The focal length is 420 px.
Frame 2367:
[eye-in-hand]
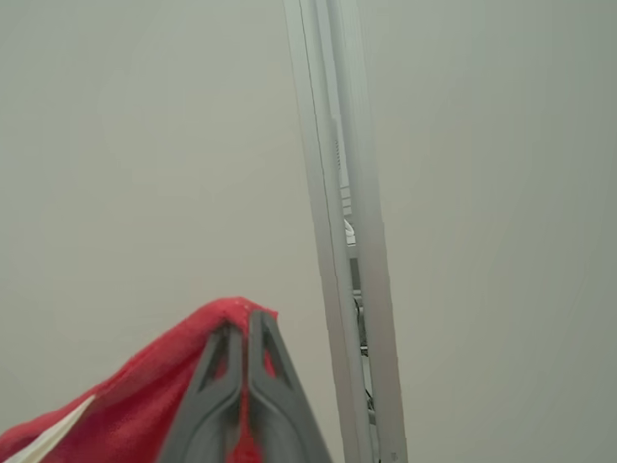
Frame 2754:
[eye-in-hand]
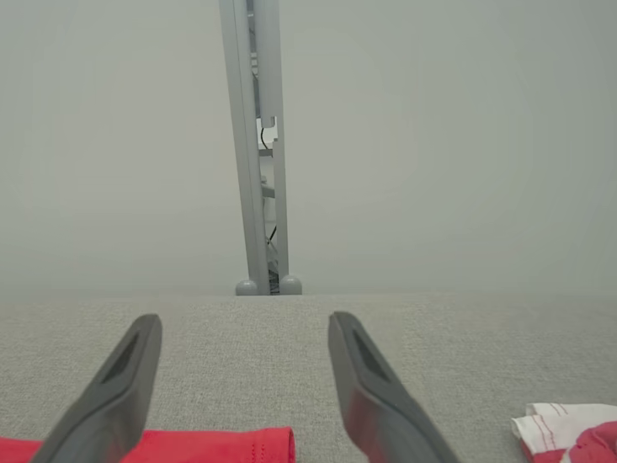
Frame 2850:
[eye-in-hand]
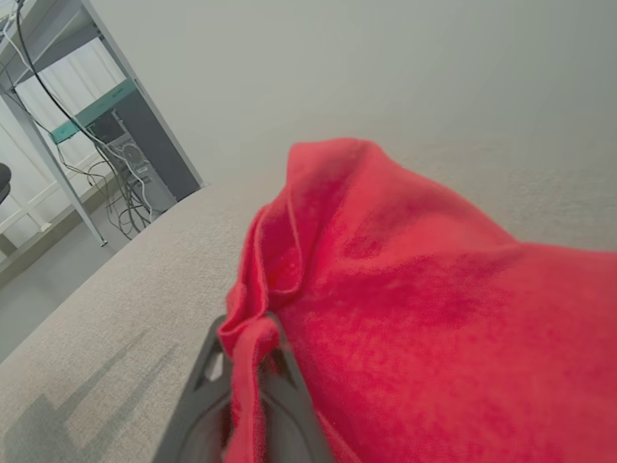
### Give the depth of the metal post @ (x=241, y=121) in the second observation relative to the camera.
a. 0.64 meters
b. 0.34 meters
a

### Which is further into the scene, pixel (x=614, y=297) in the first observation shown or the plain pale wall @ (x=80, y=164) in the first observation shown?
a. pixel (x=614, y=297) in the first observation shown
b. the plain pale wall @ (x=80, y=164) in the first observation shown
b

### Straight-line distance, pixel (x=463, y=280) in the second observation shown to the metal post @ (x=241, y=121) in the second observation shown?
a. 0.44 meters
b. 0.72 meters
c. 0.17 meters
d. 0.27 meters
a

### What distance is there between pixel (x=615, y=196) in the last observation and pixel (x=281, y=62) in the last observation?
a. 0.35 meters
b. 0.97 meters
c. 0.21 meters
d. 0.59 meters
d

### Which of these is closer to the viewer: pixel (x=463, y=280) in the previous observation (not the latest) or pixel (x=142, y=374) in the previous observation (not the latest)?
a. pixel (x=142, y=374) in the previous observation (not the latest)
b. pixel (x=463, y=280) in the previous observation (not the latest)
a

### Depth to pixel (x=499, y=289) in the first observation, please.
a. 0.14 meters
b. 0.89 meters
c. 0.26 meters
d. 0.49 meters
d

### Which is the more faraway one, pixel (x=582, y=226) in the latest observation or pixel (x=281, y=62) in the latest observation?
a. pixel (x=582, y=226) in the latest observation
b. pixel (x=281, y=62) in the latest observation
b

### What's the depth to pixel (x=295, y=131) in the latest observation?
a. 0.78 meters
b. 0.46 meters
a

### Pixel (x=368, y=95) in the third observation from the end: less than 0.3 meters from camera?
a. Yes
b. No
b

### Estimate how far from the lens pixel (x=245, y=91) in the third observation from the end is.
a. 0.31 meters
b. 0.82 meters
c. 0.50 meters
c

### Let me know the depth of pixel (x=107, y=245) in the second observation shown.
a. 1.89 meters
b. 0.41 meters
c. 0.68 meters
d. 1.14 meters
c

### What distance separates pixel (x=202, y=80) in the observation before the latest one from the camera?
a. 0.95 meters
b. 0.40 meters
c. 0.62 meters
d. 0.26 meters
c

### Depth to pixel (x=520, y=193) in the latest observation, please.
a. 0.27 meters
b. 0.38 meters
a

